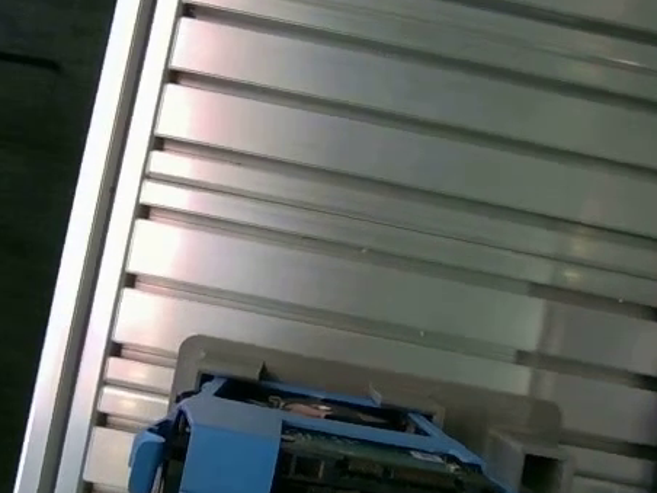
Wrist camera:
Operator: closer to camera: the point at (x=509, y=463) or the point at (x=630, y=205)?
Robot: point at (x=509, y=463)
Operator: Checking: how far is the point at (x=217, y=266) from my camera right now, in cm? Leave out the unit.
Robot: 32.3
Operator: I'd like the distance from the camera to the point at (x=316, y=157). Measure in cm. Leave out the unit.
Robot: 33.2
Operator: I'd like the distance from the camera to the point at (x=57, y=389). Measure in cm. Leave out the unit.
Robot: 30.9
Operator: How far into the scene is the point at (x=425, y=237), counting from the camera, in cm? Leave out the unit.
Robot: 33.2
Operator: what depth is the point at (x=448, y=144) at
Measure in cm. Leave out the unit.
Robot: 33.8
